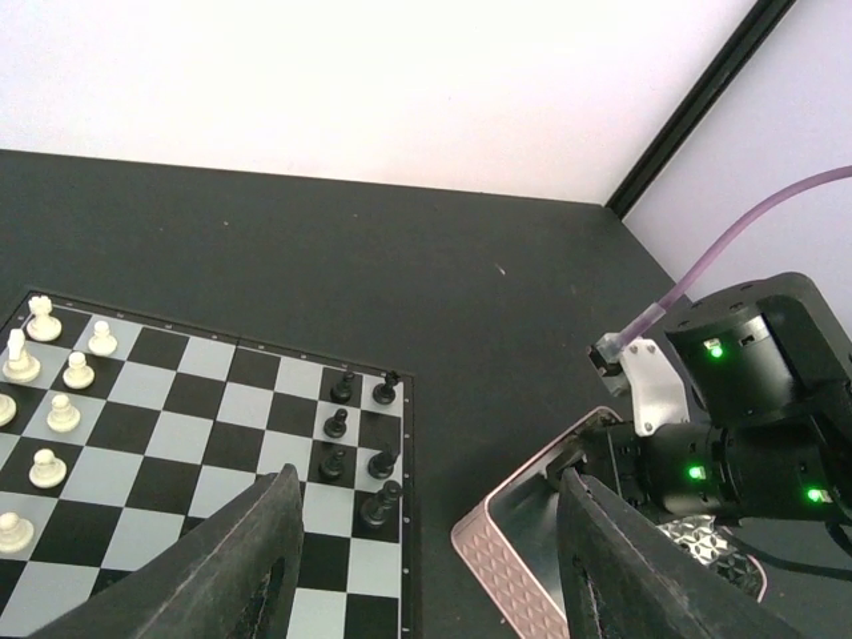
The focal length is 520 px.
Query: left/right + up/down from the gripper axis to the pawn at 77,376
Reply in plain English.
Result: Move the gripper 215 mm to the left and 93 mm down.
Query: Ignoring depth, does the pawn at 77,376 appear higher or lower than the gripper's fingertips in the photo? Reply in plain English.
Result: The pawn at 77,376 is higher in the photo.
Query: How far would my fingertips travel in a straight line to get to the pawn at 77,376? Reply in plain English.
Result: Distance from the fingertips to the pawn at 77,376: 303 mm.
